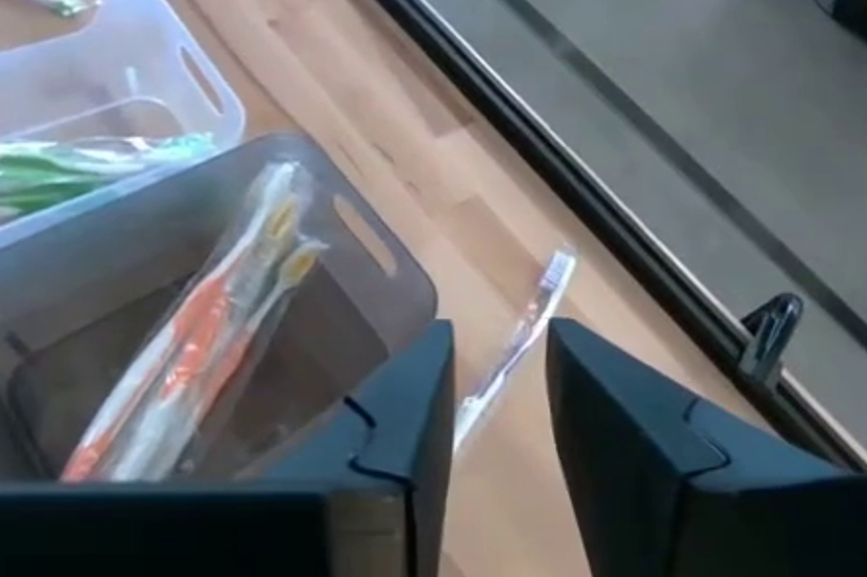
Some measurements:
[request] does the loose brush at (513,351) fall within 68 centimetres of gripper tips
Write 1 for yes and 0 for no.
[reply] 1
